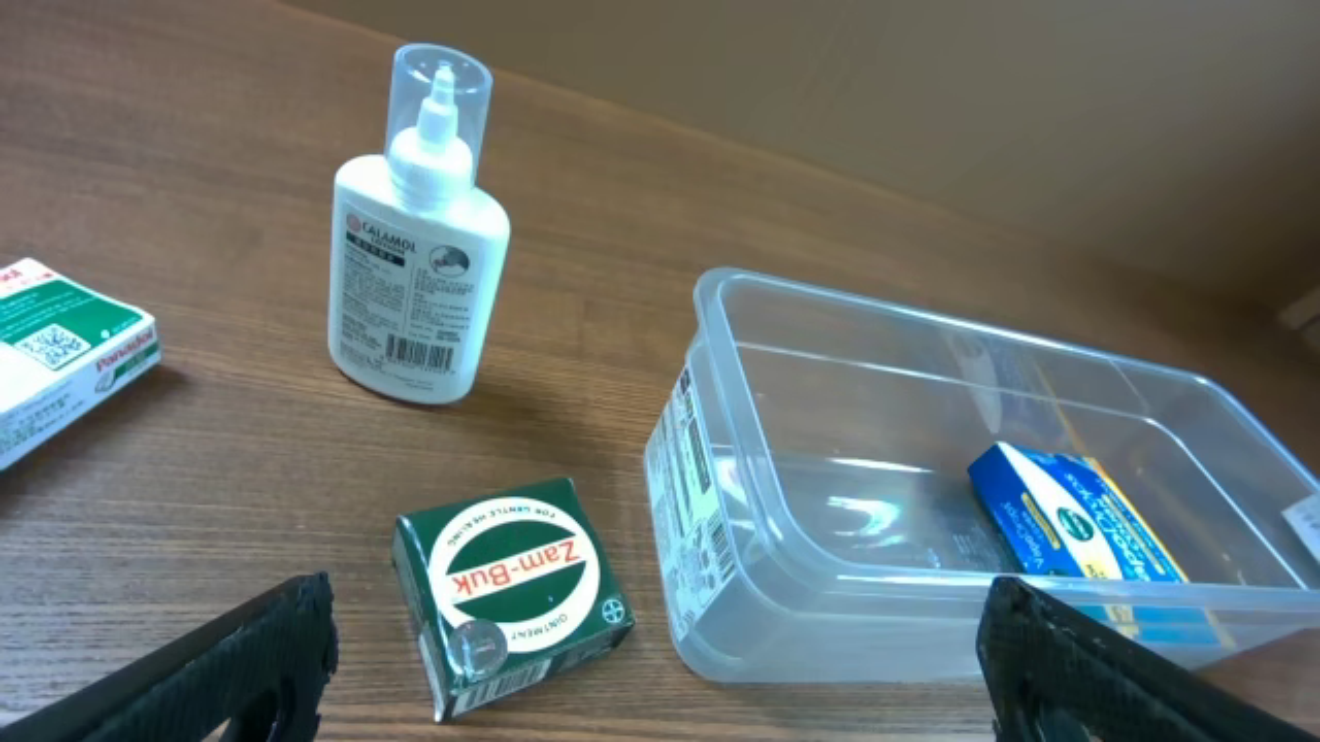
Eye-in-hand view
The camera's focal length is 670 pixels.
Looking at the picture, what's the actual width of the box @ <520, 611>, in centimeters? Answer: Approximately 6.5 cm.
Looking at the picture, what's the actual width of the bottle, in centimeters? Answer: Approximately 6.1 cm.
In the real world, how long is the bottle, in centimeters? Answer: Approximately 13.5 cm.
i need the depth for the container @ <850, 394>
Report lengths in centimeters. Answer: Approximately 31.9 cm.
